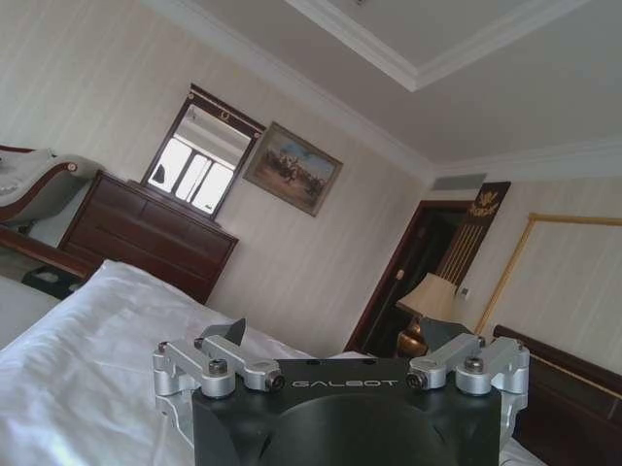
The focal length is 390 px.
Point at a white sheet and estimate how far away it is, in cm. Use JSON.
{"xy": [76, 379], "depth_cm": 71.9}
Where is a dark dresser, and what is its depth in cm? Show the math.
Location: (123, 222)
Edges: (79, 208), (218, 277)
Size in pixels = √((218 - 79)² + (277 - 208)²) = 155 px
True size ≈ 111.8 cm
Distance = focal length · true size / size in pixels = 390 · 111.8 / 155 = 281.3 cm
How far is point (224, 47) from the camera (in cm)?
335.4
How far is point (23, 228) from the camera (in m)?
3.009
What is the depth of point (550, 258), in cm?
232.0
